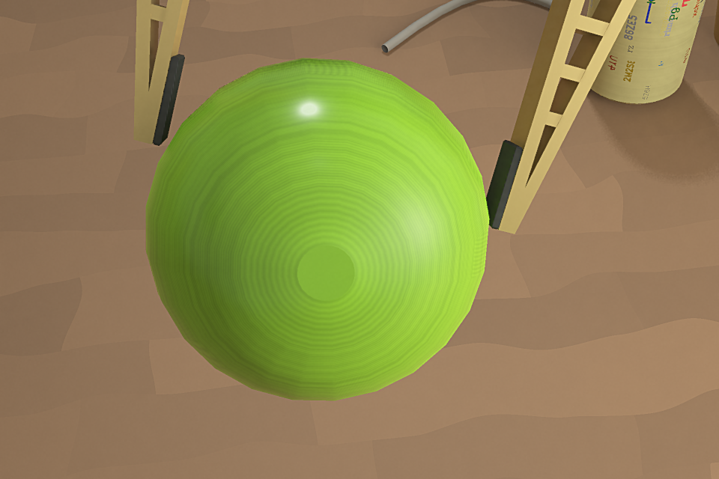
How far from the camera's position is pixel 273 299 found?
0.179 metres

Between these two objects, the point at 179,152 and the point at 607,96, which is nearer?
the point at 179,152

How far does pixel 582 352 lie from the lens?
1.490ft

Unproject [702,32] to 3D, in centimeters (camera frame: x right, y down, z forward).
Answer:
(24.3, -14.7, 62.4)

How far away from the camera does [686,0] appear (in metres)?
0.513

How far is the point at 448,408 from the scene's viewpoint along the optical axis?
437 millimetres

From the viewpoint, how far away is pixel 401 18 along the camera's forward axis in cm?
65.2

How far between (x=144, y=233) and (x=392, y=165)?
1.210 feet

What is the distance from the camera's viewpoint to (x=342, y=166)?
17.7 centimetres

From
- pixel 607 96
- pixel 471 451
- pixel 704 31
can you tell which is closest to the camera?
pixel 471 451

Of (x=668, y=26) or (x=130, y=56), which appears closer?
(x=668, y=26)

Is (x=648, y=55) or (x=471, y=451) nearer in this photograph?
(x=471, y=451)

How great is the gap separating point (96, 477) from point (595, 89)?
384mm

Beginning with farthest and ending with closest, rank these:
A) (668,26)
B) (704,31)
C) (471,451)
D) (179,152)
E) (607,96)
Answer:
1. (704,31)
2. (607,96)
3. (668,26)
4. (471,451)
5. (179,152)

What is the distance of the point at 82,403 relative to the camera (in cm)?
44.8

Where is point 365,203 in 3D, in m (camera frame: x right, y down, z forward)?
(0.001, -0.007, 0.177)

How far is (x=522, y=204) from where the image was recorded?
0.215 meters

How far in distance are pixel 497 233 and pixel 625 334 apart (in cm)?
9.3

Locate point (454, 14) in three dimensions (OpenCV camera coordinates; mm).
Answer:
(70, -166, 652)

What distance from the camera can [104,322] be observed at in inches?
18.95

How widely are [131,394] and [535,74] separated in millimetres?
307

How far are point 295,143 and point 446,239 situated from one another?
0.037m

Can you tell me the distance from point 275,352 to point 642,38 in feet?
1.378
